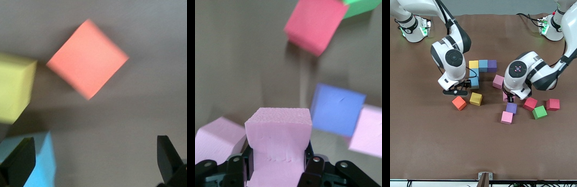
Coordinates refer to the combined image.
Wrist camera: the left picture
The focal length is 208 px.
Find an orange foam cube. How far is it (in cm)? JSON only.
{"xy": [88, 58], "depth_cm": 22.3}
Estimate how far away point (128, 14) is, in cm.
28.0
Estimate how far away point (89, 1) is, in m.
0.270
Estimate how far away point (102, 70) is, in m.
0.227
